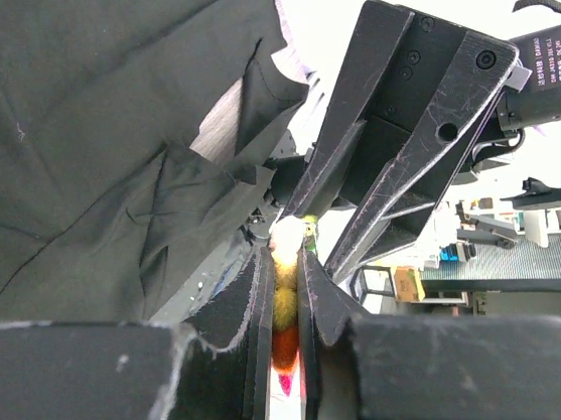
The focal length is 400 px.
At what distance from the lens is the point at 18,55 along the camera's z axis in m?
0.254

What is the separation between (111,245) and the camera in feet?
0.988

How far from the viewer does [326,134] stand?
172 mm

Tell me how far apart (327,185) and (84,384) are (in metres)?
0.151

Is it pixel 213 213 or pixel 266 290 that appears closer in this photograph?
pixel 266 290

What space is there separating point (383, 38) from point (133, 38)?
256 millimetres

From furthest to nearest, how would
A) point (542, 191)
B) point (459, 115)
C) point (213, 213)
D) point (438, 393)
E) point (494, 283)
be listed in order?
point (494, 283) → point (542, 191) → point (213, 213) → point (459, 115) → point (438, 393)

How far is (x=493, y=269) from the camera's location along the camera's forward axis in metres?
4.271

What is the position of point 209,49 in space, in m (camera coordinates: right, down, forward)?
(-0.079, -0.179, 0.440)

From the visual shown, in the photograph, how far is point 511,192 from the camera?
0.476 m

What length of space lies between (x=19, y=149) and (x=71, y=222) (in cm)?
5.8

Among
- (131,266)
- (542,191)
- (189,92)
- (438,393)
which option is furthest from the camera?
(542,191)

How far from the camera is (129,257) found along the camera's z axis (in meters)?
0.318

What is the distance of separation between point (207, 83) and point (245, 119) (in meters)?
0.071

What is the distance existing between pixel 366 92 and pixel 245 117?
332 mm

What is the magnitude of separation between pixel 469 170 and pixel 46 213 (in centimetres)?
30.3

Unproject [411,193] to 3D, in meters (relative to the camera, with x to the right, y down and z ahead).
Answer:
(0.066, -0.008, 0.196)

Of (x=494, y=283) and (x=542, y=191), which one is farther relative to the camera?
(x=494, y=283)

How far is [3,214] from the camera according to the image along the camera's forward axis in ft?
0.781

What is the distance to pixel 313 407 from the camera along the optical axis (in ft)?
0.200

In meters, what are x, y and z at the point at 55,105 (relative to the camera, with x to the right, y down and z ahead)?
(-0.155, -0.072, 0.275)

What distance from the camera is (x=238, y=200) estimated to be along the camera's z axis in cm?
39.5

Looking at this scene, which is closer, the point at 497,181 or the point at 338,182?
the point at 338,182
